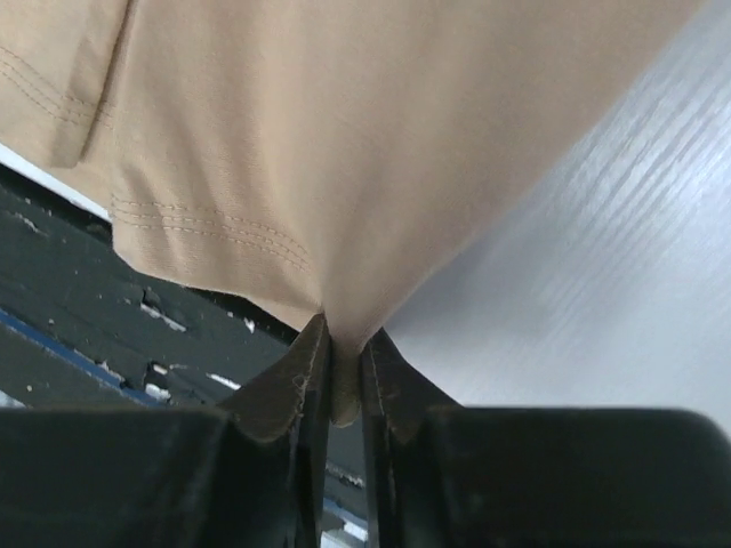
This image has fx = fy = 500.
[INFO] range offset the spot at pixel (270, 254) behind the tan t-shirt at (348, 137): 0.02 m
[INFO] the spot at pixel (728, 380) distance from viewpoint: 0.13 m
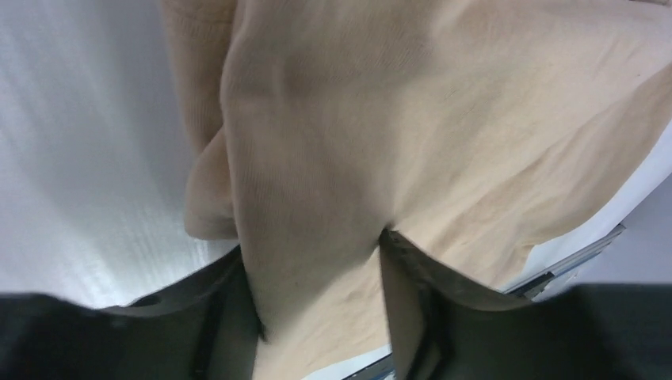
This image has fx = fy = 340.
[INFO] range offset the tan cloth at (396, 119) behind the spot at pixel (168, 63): 0.03 m
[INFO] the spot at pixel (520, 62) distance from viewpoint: 0.12 m
